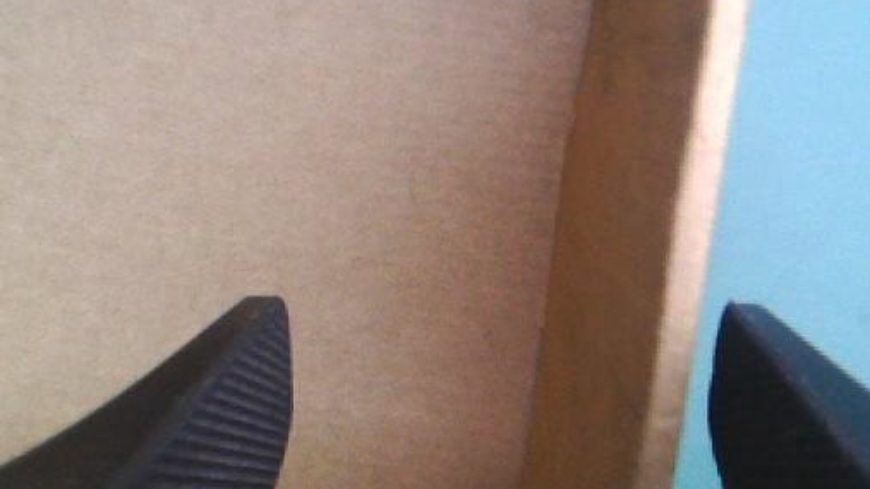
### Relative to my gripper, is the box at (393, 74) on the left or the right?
Left.

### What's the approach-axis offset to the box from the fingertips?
65 mm.

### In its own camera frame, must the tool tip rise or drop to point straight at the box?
Up.

